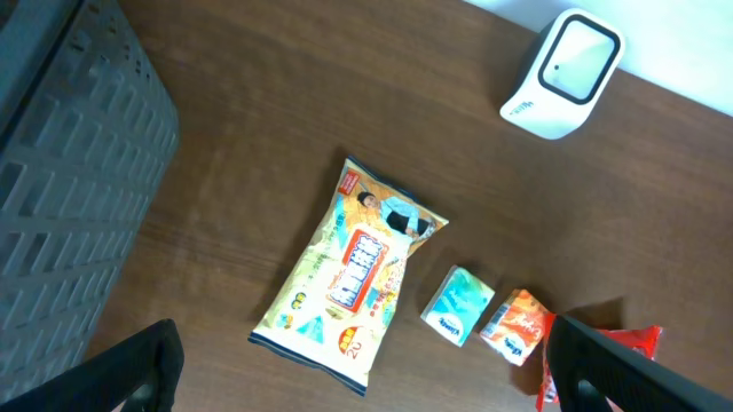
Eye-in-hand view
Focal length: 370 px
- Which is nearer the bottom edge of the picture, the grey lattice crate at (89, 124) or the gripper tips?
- The gripper tips are nearer the bottom of the picture than the grey lattice crate at (89, 124).
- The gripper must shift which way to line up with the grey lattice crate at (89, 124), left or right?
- From what I can see, left.
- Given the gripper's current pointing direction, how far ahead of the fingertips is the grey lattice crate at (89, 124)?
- About 6.1 in along the axis.
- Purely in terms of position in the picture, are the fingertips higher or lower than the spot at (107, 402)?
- The fingertips are higher in the picture.
